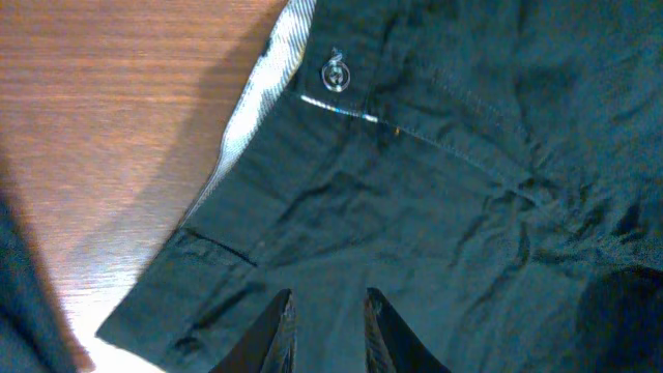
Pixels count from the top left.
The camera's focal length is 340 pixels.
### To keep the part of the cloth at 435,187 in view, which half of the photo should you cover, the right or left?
left

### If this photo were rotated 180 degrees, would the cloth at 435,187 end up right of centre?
no

